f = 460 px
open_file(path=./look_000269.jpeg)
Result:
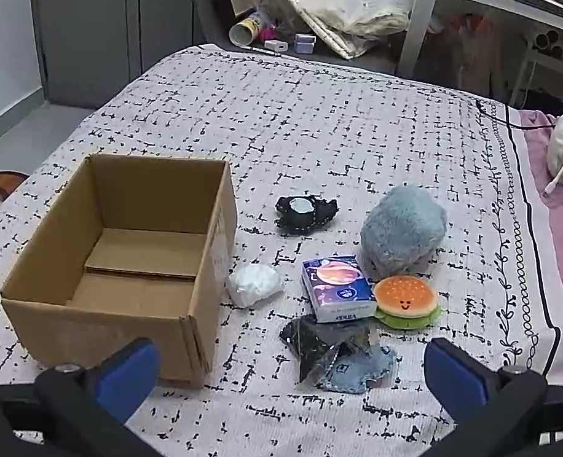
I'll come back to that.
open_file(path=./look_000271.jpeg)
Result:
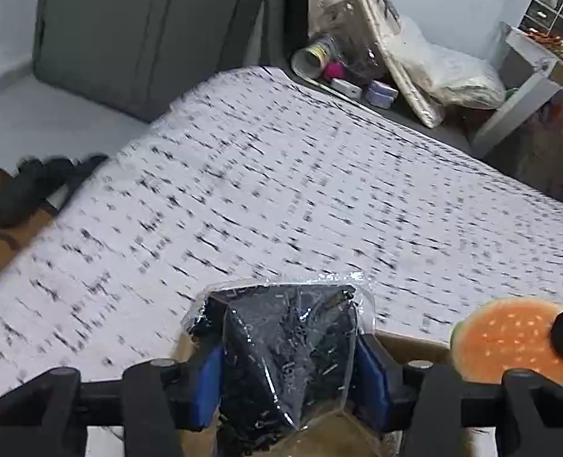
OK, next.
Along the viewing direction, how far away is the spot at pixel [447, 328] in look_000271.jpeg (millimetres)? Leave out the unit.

383

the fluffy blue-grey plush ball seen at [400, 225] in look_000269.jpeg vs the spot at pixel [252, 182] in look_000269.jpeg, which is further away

spot at pixel [252, 182] in look_000269.jpeg

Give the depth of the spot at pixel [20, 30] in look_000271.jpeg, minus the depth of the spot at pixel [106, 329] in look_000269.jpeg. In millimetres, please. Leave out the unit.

928

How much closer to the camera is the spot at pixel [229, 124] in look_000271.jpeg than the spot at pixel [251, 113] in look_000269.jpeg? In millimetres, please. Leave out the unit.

151

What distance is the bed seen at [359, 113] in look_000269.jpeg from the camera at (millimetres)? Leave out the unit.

709

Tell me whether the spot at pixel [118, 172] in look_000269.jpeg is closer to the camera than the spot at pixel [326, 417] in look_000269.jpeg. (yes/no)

No

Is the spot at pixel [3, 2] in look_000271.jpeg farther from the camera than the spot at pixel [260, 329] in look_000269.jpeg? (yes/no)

Yes

